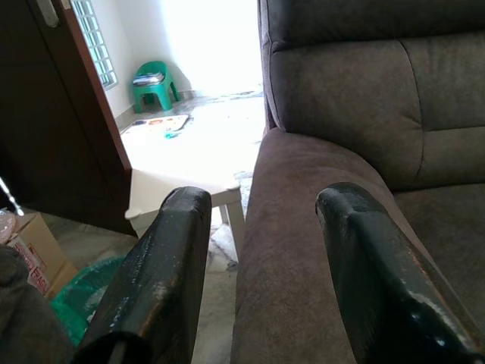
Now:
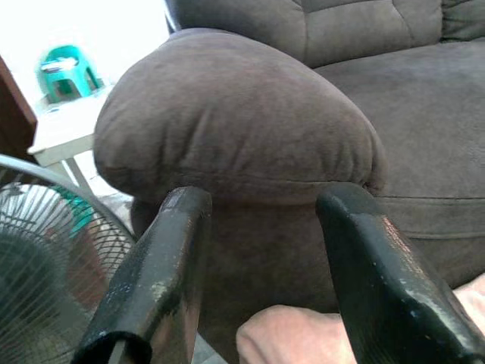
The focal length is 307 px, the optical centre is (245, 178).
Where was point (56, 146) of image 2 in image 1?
[150, 213]
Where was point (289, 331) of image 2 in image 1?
out of view
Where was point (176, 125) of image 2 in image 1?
out of view
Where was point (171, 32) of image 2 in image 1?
[272, 125]
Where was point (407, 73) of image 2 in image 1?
out of view
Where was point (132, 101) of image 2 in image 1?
out of view
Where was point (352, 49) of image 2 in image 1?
[473, 174]
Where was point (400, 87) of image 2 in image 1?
out of view
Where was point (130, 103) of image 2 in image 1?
out of view
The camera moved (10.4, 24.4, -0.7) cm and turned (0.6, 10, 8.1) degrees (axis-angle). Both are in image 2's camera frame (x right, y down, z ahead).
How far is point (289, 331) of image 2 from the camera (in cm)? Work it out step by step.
In image 1: out of view, so can't triangulate
Estimated depth ≈ 32.7 cm
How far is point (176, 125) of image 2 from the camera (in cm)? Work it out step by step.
In image 1: out of view, so can't triangulate
Estimated depth ≈ 21.7 cm
